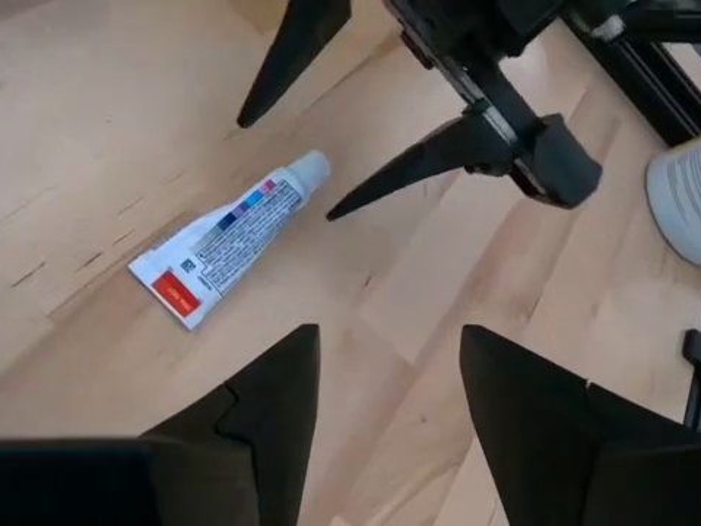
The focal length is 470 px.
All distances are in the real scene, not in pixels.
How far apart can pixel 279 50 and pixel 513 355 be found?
156 millimetres

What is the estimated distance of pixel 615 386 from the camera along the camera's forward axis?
313 millimetres

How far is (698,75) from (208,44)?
0.50 m

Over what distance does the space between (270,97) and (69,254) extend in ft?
0.34

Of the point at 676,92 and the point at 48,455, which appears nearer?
the point at 48,455

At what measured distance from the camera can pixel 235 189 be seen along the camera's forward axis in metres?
0.23

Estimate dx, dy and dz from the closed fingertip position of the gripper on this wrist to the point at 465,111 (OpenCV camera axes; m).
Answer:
(0.037, -0.082, 0.084)

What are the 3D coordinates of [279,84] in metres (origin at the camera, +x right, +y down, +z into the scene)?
(-0.029, -0.073, 0.193)

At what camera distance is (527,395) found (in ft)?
0.24

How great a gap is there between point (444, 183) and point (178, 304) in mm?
175

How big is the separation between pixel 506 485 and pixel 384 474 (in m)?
0.15

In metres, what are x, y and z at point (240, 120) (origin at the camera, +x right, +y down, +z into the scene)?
(-0.047, -0.061, 0.202)

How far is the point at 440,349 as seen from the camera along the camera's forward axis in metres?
0.26

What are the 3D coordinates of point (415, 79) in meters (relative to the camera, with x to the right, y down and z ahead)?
(0.042, -0.119, 0.308)

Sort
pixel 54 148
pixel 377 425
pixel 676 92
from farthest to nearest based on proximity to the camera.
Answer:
pixel 676 92, pixel 377 425, pixel 54 148

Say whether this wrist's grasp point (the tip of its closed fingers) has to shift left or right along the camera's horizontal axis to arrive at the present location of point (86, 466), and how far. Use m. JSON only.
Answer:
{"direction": "left", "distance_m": 0.030}

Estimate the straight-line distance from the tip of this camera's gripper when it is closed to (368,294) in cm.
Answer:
13.6

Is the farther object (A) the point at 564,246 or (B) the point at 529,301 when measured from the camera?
(A) the point at 564,246

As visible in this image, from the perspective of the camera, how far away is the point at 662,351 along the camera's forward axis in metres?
0.35

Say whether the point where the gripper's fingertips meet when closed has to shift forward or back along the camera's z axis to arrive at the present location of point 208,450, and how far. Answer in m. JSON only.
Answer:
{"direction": "back", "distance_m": 0.059}

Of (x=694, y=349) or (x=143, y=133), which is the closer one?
(x=143, y=133)

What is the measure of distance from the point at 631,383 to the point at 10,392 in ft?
1.16

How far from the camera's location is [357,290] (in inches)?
9.57

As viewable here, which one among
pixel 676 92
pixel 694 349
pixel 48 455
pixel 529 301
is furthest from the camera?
pixel 676 92

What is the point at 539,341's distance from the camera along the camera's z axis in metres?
0.29

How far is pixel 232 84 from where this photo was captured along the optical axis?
24.5cm

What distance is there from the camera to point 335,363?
0.741 ft
